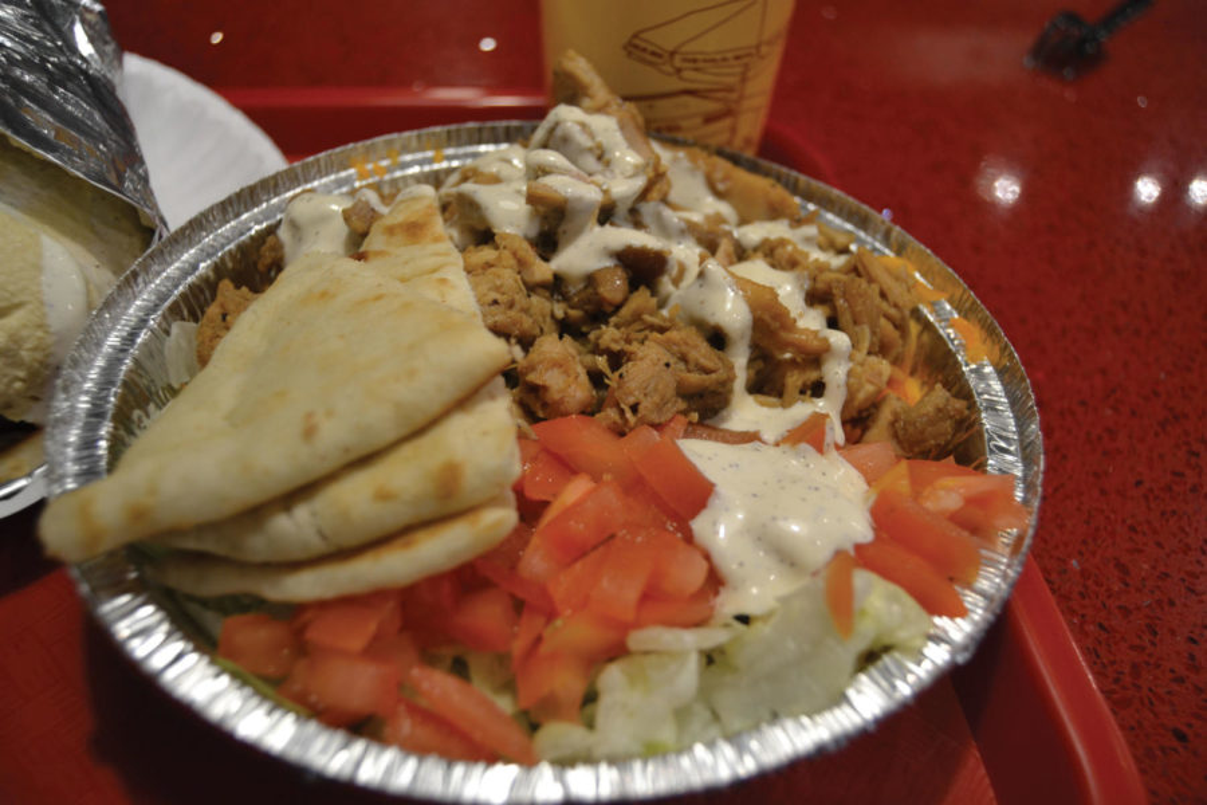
the white sauce drizzle seen at [774, 518] span across ... 3.3cm
3D dist the white sauce drizzle seen at [774, 518] to the shredded lettuce seen at [735, 675] ... 3.0cm
the diced tomato seen at [472, 713] longest dimension ... 2.7cm
